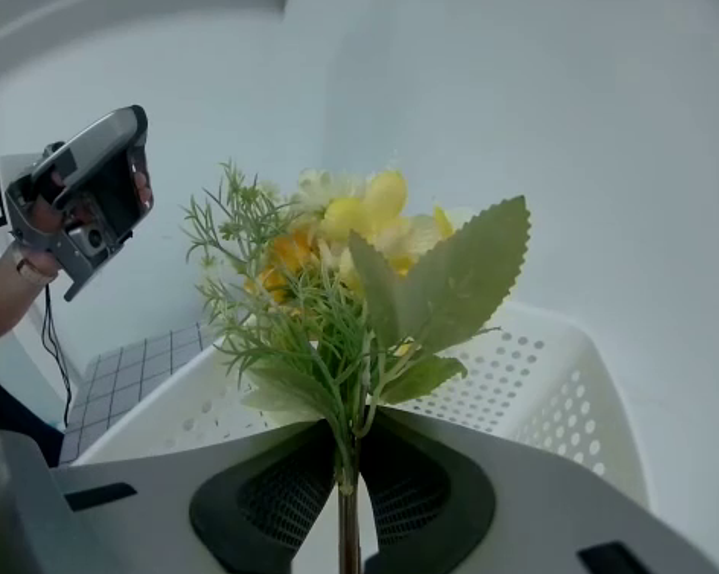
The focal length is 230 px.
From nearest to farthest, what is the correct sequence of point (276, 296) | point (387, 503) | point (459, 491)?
point (459, 491) → point (387, 503) → point (276, 296)

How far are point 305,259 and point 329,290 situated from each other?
20mm

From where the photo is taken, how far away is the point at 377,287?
9.8 cm

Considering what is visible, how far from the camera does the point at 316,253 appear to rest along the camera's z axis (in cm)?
10.6

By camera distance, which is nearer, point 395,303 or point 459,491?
point 459,491

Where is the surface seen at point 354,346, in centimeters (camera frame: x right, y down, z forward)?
(-0.2, 2.6, 9.8)

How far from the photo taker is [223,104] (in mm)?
505

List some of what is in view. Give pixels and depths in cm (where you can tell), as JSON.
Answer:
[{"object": "flowers", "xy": [349, 270], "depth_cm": 10.1}, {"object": "basket", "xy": [536, 367]}]

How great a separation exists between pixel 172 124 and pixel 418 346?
0.80 metres

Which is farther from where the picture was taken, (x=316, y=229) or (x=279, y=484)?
(x=316, y=229)

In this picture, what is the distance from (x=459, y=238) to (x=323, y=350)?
0.252ft

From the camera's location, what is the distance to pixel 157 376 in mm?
373

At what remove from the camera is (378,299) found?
0.10 m

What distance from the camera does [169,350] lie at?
1.453 feet

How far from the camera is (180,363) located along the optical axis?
0.41 metres

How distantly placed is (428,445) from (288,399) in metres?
0.07

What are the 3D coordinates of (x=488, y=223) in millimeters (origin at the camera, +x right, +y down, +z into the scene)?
(55, -28, 90)

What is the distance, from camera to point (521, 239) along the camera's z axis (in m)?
0.09
